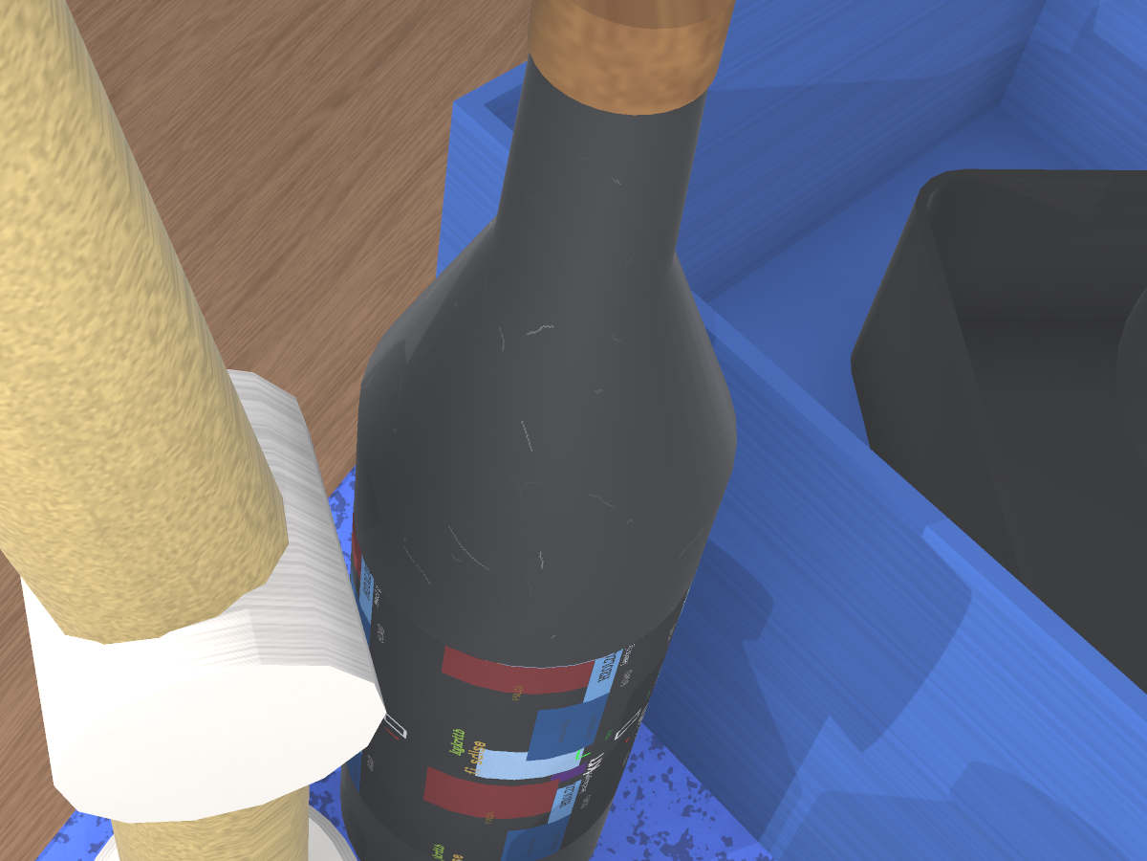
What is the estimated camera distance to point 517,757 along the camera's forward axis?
0.39m

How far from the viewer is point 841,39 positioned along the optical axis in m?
0.54

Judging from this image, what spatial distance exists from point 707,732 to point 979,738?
0.11 metres

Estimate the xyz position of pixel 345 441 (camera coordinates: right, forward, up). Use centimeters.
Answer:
(-17.4, 134.4, -0.8)

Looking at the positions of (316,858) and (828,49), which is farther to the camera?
(828,49)

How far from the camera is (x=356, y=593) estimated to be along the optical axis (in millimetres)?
386

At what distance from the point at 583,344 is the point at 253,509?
65 millimetres

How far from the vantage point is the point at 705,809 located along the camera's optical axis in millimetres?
507

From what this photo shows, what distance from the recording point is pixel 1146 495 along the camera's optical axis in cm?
58.6

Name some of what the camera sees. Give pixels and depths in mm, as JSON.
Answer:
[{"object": "bottle", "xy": [542, 460], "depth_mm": 315}]

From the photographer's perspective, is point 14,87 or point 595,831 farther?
point 595,831

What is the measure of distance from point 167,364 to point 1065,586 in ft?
1.29

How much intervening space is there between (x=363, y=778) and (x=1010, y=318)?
299 mm

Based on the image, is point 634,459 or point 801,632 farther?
point 801,632

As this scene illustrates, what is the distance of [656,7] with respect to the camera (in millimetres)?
252

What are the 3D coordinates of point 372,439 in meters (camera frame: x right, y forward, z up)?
(-0.039, 0.338, -0.002)

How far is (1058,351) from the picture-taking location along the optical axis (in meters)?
0.62

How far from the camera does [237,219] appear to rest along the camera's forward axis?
1457mm
